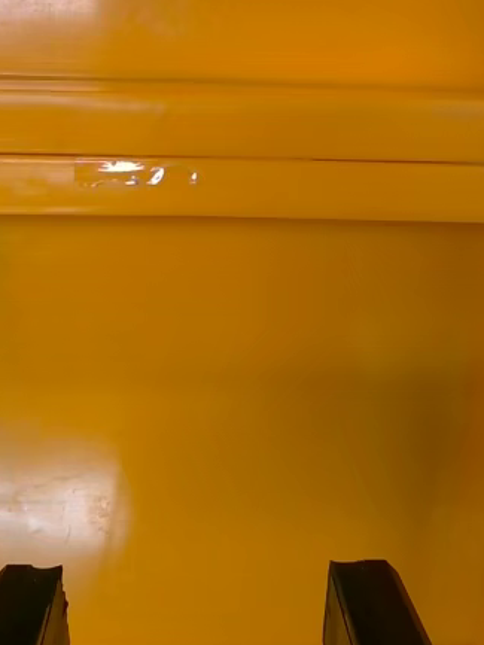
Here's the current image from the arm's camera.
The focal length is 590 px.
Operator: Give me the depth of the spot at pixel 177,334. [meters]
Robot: about 0.231 meters
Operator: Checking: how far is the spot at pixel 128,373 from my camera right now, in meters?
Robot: about 0.235 meters
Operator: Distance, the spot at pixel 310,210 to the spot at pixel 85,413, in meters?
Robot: about 0.136 meters
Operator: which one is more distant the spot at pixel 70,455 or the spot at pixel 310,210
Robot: the spot at pixel 70,455
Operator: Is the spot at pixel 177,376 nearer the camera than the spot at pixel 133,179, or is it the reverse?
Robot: the spot at pixel 133,179
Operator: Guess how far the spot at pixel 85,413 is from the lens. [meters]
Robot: about 0.239 meters
